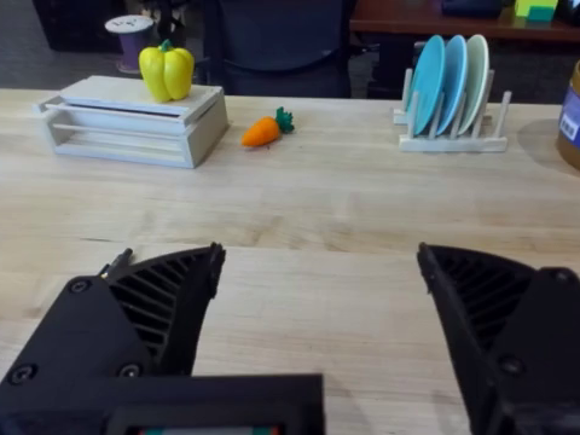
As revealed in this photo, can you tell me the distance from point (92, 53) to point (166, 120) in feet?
12.48

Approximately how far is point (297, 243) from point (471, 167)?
0.769ft

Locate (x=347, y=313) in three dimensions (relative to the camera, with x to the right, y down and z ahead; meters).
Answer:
(0.046, 0.077, 0.351)

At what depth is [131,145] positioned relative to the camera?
0.54 m

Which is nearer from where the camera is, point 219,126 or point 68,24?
point 219,126

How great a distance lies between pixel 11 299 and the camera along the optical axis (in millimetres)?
381

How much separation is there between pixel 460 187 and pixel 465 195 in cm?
1.3

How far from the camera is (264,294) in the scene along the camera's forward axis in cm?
37.1

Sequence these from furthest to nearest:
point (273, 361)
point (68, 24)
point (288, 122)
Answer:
point (68, 24)
point (288, 122)
point (273, 361)

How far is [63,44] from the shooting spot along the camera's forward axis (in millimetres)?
3758

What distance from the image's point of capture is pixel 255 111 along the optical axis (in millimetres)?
624

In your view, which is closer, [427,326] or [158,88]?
[427,326]

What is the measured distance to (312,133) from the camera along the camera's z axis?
56.9 centimetres

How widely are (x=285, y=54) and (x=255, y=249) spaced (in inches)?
44.86

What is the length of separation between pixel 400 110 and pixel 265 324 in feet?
1.19

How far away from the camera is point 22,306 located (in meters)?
0.38

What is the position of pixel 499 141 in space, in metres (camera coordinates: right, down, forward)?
(0.251, -0.091, 0.514)

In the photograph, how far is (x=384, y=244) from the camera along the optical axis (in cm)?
40.8

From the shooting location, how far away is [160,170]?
51.5 cm

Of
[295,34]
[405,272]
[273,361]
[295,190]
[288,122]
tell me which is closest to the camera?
[273,361]

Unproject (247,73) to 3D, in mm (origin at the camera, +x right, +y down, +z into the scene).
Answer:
(-139, -472, 1447)

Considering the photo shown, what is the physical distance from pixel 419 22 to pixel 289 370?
130.3 centimetres

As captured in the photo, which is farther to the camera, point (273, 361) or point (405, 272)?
point (405, 272)
